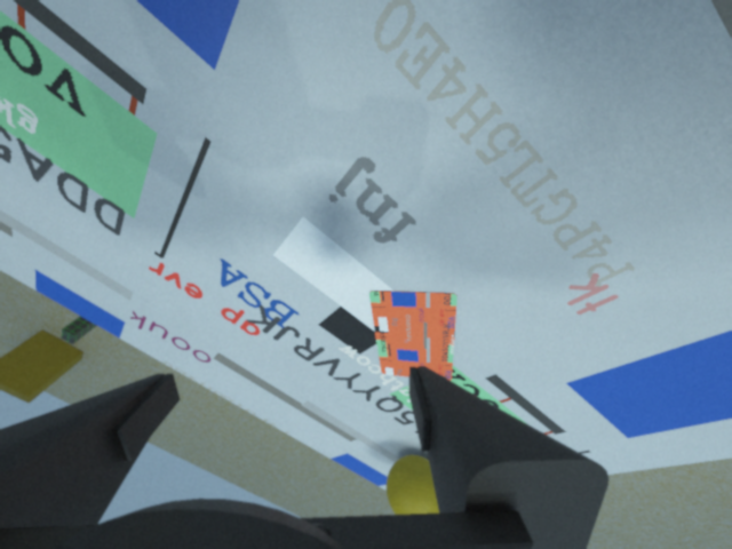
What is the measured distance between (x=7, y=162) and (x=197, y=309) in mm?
145

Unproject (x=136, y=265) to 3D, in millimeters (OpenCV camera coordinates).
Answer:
(-173, -6, 219)

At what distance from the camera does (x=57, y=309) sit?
2.018 meters

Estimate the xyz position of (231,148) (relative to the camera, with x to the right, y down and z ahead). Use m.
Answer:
(-0.069, -0.065, 0.148)

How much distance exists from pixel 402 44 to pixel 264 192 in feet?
0.312

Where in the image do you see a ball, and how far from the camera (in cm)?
(411, 486), 26.5 cm

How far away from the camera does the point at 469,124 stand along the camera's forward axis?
12.0cm

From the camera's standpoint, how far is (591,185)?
12.4 cm

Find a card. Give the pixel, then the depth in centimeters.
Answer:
(414,331), 19.7 centimeters

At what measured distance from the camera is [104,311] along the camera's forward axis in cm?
26.7

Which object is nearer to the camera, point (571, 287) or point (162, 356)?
point (571, 287)

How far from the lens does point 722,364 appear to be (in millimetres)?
163

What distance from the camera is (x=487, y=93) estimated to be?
0.371 ft

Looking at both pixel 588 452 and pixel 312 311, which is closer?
pixel 312 311

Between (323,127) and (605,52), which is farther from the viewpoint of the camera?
(323,127)

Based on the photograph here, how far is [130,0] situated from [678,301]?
0.937 feet

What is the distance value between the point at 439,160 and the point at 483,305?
90mm

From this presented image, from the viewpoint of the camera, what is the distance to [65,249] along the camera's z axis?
225 mm

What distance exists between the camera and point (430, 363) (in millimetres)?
213
